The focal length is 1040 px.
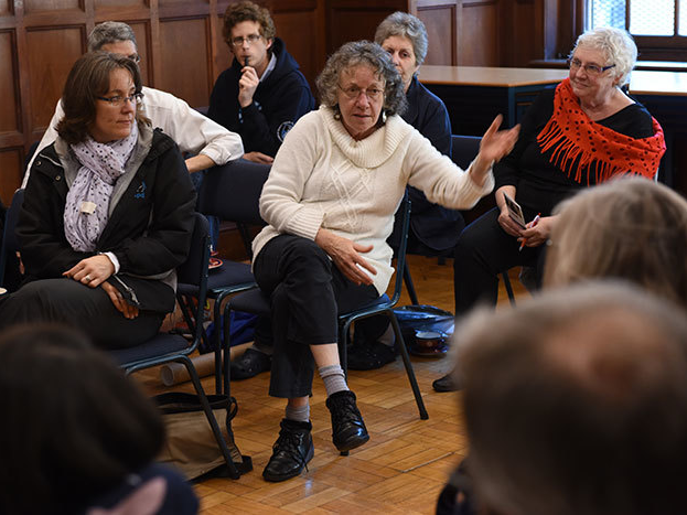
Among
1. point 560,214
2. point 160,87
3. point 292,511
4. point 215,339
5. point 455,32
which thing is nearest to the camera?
point 560,214

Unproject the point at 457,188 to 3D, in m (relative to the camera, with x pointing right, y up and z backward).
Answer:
(0.36, 0.22, -3.31)

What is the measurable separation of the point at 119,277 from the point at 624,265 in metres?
1.95

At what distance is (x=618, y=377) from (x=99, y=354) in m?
0.47

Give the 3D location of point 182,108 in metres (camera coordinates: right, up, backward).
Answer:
(-0.62, 0.58, -4.04)

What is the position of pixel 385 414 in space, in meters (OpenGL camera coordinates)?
(0.14, -0.54, -3.58)

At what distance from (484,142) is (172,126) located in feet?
4.69

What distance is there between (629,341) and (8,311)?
2.40m

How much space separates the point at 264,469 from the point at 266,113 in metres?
1.96

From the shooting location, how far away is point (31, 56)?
16.0 ft

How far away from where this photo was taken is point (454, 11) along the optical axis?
6765 mm

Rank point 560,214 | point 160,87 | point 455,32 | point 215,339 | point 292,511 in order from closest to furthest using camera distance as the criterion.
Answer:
1. point 560,214
2. point 292,511
3. point 215,339
4. point 160,87
5. point 455,32

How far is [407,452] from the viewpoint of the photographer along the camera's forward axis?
3239 mm

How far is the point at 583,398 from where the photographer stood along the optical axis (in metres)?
0.73

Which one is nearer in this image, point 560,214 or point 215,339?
point 560,214

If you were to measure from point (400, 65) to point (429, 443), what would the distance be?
177 centimetres

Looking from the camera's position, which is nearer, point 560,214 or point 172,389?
point 560,214

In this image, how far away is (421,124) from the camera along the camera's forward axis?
4134 millimetres

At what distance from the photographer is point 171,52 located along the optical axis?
215 inches

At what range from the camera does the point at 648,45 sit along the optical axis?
22.7ft

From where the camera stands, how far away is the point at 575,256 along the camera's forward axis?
131cm

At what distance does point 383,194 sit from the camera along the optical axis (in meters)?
3.42

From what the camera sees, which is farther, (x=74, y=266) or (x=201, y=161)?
(x=201, y=161)
